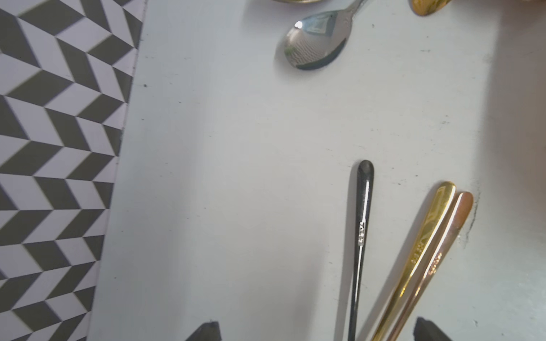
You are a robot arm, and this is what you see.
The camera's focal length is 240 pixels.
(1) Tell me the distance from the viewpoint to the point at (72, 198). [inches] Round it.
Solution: Around 9 inches
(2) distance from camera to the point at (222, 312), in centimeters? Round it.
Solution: Around 20 centimeters
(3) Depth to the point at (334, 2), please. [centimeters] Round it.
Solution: Around 18 centimeters
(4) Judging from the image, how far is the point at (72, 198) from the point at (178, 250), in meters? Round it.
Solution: Around 0.10 meters
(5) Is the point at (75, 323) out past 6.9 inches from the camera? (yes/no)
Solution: Yes
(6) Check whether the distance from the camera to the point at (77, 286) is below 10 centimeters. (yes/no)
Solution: No
